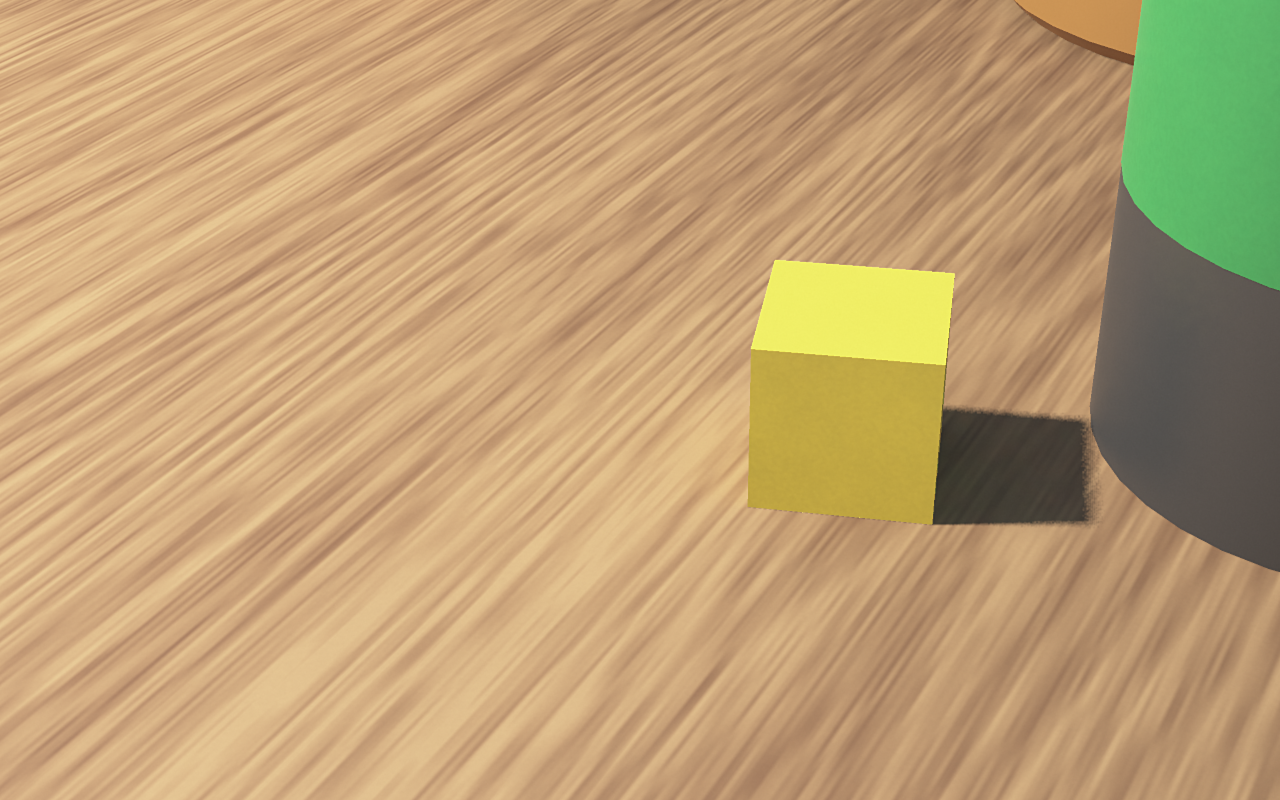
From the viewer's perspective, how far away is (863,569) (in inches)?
10.04

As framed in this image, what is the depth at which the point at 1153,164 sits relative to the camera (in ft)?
0.818

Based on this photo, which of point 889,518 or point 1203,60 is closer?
point 1203,60

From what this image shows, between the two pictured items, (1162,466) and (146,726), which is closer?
(146,726)

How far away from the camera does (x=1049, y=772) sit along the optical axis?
0.222 m

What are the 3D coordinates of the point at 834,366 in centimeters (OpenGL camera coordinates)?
(2.6, 0.4, -25.3)

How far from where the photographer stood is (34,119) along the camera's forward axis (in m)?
0.384

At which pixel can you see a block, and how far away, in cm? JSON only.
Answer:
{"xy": [849, 391], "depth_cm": 25.5}

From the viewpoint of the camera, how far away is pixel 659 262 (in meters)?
0.329

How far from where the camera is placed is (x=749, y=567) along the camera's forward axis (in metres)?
0.256

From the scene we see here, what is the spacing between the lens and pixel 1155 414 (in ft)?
0.852

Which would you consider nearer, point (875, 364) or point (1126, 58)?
point (875, 364)

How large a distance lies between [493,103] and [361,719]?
7.29 inches

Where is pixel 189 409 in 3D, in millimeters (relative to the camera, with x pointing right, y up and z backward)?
(-68, -1, -291)

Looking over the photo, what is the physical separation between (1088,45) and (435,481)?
0.656ft

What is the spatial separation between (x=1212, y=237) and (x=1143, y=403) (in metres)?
0.030

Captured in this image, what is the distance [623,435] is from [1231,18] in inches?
4.10

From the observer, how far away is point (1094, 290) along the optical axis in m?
0.319
